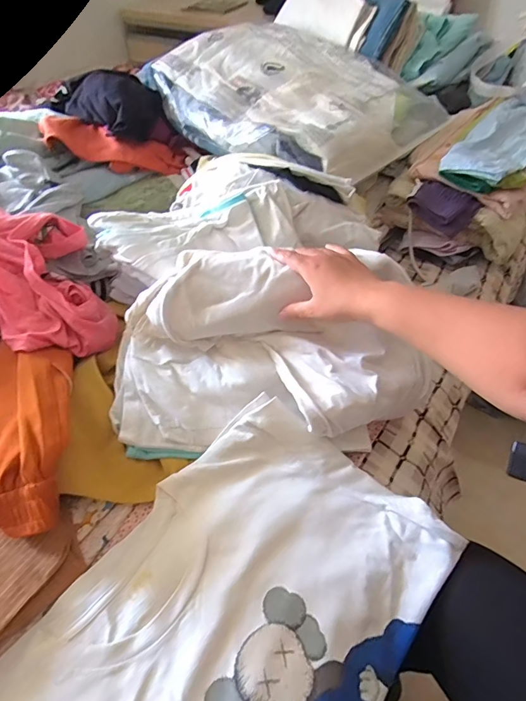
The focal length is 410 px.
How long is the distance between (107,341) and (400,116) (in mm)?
675

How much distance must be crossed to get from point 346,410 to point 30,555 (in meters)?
0.351

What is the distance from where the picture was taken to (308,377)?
1.603 ft

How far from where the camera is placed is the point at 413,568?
0.447 meters

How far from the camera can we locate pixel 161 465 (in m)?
0.497

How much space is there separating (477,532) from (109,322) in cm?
90.8

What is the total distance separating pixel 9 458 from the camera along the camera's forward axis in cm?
40.4

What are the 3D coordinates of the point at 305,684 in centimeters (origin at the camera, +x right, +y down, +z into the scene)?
(3.9, 30.2, 37.3)

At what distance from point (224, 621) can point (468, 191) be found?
747 mm

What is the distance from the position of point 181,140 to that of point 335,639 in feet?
3.166

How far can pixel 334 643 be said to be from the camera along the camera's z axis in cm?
39.7

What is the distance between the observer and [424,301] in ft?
1.245

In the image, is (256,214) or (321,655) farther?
(256,214)

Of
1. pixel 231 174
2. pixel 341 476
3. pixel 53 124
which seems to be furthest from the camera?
pixel 53 124

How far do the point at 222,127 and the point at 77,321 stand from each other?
18.95 inches

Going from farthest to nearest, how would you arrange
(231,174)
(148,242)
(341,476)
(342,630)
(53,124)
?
(53,124) → (231,174) → (148,242) → (341,476) → (342,630)

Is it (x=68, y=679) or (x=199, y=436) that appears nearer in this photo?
(x=68, y=679)

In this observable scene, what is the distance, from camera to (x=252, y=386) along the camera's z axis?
1.710ft

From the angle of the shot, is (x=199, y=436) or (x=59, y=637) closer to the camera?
(x=59, y=637)

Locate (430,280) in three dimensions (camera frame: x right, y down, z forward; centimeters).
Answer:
(31.4, -13.1, 77.1)

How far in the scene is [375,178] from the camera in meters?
0.861

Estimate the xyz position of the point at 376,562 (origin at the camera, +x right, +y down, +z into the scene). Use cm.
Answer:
(12.3, 22.9, 44.6)

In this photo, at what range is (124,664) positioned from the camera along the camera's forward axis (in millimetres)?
367
